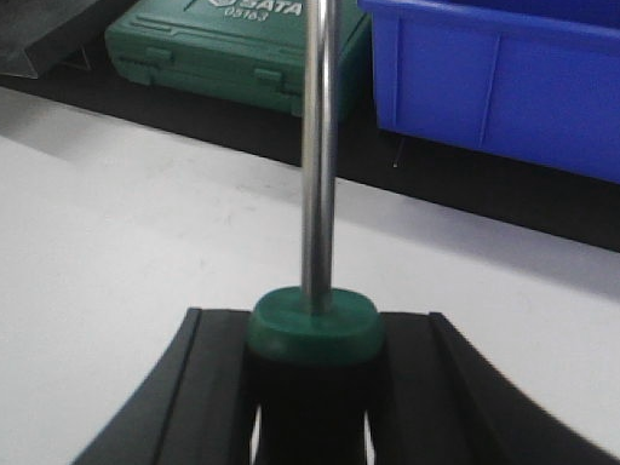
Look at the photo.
Looking from the camera, how much further away is point (75, 57) than point (452, 448)? -> 752 mm
Looking from the camera, how much further away is point (193, 107) than point (455, 391)? -> 704 mm
Looking from the camera, how much further away is point (189, 63) than point (262, 252)? -> 103 mm
Not the pixel distance, the real one: how far is point (75, 57) from point (452, 448)? -> 873 mm
how far away is point (79, 300) from the camera in this shot -> 630 mm
Between point (193, 107) and point (262, 252), what's the distance? -> 258 mm
